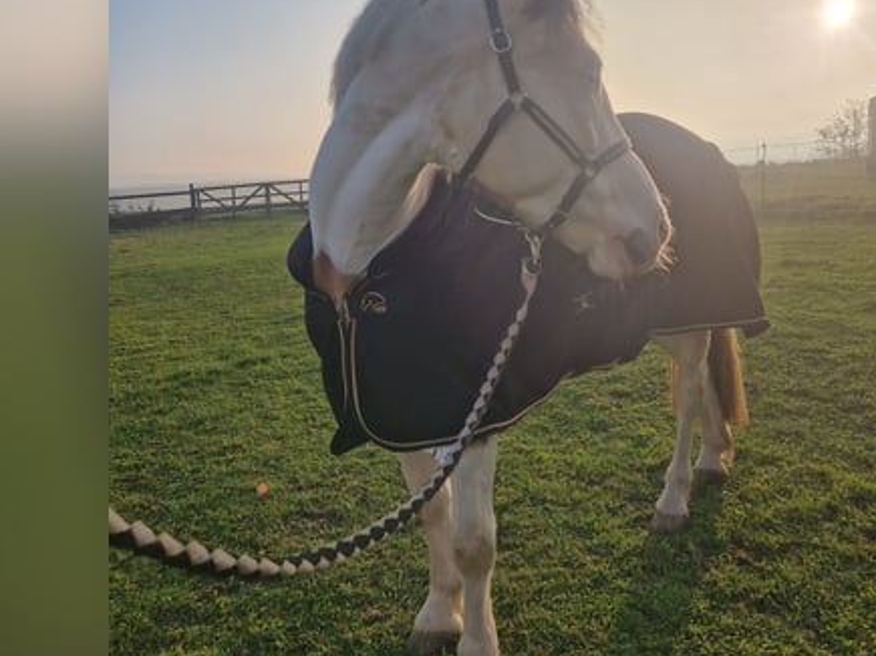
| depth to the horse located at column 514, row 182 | 5.3 ft |
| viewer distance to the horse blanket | 5.8 ft |
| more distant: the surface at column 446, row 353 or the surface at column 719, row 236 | the surface at column 719, row 236 |
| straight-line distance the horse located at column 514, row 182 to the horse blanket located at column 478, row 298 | 1.1 ft |
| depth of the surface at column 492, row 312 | 5.8 ft |
